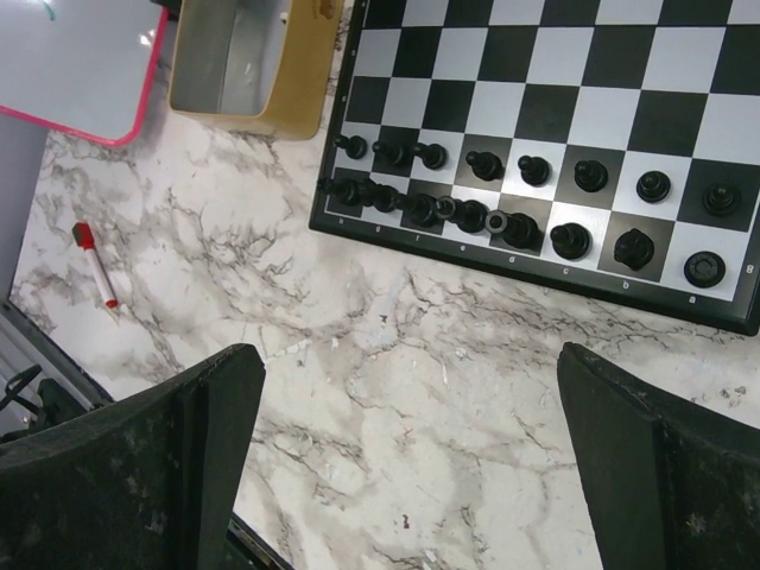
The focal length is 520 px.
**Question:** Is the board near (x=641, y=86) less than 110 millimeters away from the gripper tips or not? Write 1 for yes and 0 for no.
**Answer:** 0

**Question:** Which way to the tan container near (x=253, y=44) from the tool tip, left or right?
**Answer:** My answer: left.

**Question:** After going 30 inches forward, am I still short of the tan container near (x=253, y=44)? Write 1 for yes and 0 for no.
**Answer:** 0

